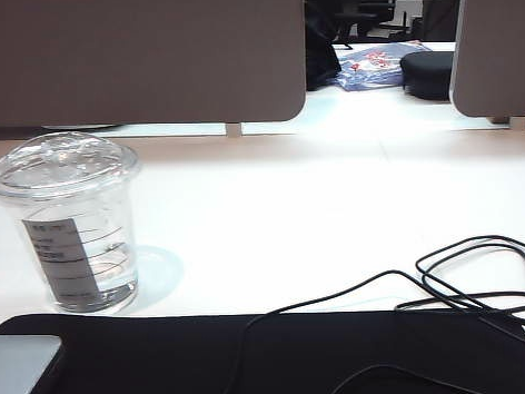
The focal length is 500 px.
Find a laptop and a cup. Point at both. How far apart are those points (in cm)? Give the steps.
Laptop: pixel (2, 372), depth ≈ 28.2 cm
Cup: pixel (61, 183), depth ≈ 31.0 cm
Offset in the image plane ≈ 11.0 cm
Depth offset = 31.0 − 28.2 = 2.8 cm
Straight-line distance = √(offset in the image plane² + depth offset²) = √(11.0² + 2.8²) = 11.4 cm
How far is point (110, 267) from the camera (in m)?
0.35
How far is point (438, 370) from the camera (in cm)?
30.5
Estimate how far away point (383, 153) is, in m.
0.64
